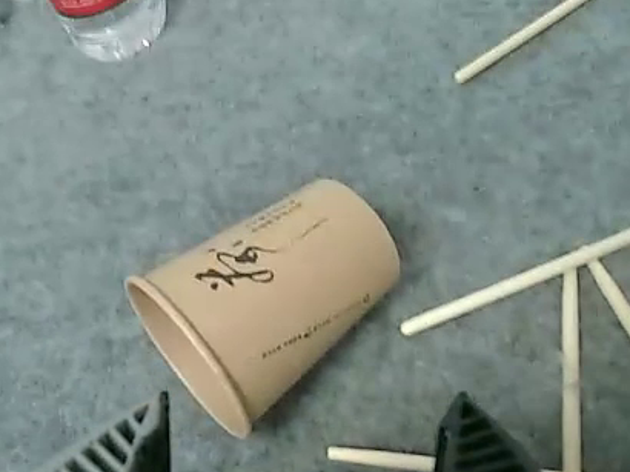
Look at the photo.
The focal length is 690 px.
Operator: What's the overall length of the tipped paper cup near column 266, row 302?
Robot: around 0.106m
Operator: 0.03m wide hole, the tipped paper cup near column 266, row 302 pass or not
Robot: no
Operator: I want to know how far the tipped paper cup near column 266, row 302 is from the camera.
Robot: around 0.242m
